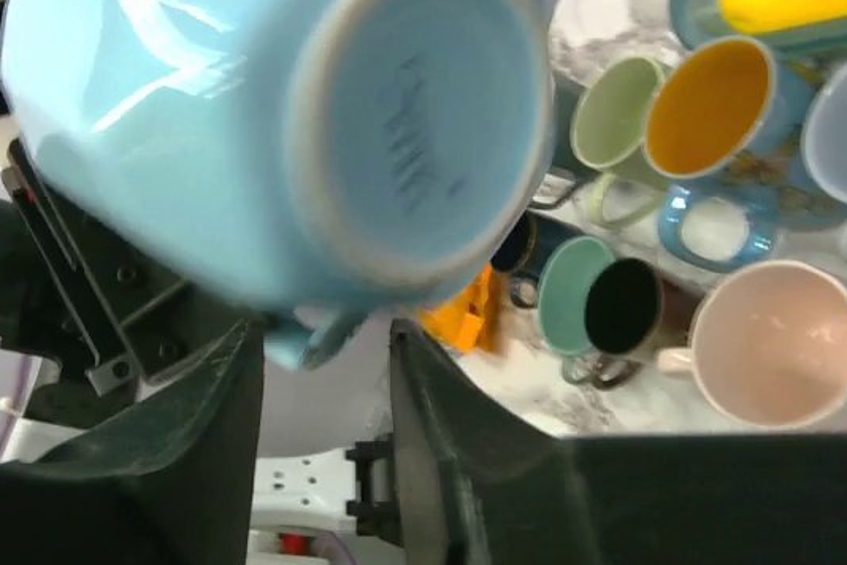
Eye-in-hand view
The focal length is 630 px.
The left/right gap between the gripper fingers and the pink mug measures 0.246 metres to the right.
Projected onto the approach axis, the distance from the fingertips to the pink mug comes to 0.098 metres.
